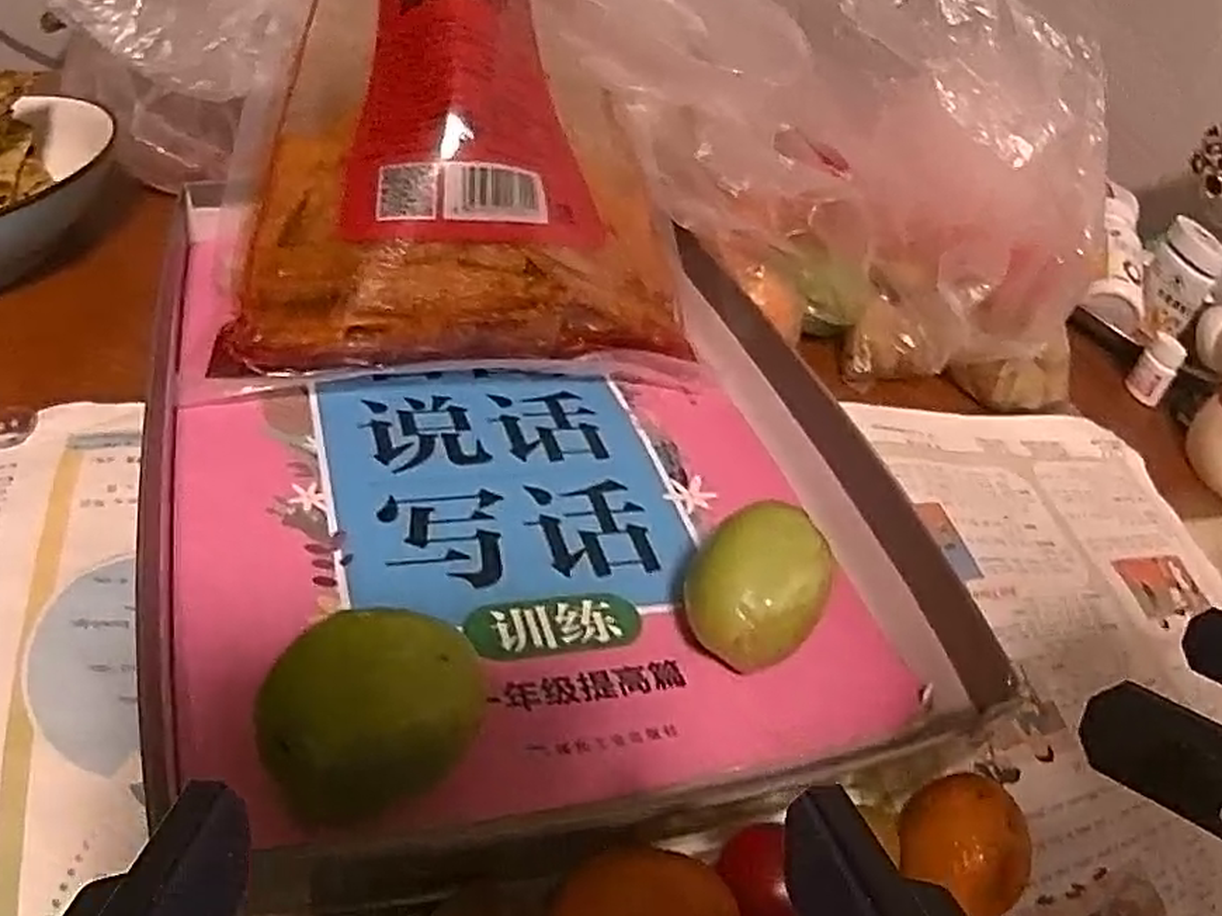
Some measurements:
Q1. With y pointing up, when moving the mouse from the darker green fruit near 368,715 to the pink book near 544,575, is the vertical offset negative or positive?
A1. positive

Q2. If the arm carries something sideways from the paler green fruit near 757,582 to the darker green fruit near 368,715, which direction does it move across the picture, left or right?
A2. left

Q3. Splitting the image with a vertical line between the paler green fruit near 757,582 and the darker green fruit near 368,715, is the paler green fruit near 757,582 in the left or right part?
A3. right

